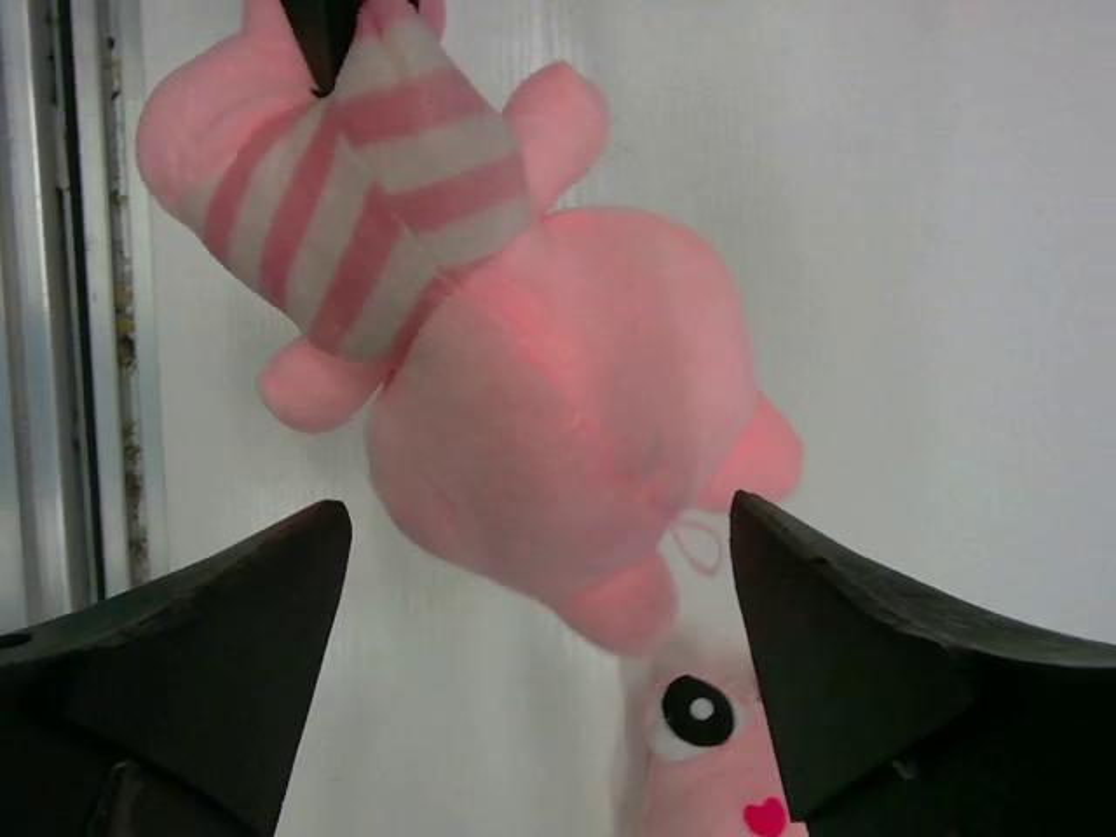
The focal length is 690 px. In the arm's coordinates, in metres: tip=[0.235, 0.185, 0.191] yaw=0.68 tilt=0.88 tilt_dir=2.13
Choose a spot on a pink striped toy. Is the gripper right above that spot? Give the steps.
Pink striped toy: at (555, 358)
Spot straight below the gripper: (531, 505)
Gap right in the image ≈ 0.006 m
Gap up in the image ≈ 0.034 m
Image right, in the arm's axes = (cos(yaw), sin(yaw)) = (cos(0.68), sin(0.68)) = (0.778, 0.629)
Image up, in the arm's axes = (-sin(yaw), cos(yaw)) = (-0.629, 0.778)
Move = gap right · image right + gap up · image up = 0.006 · (0.778, 0.629) + 0.034 · (-0.629, 0.778) = (-0.017, 0.030) m
Target = tip + move = (0.235, 0.185) + (-0.017, 0.030) = (0.218, 0.215) m
Length of the move = √((-0.017)² + 0.030²) = 0.034 m
Lined up (within 0.02 m)? 0.034 ≥ 0.02, so no
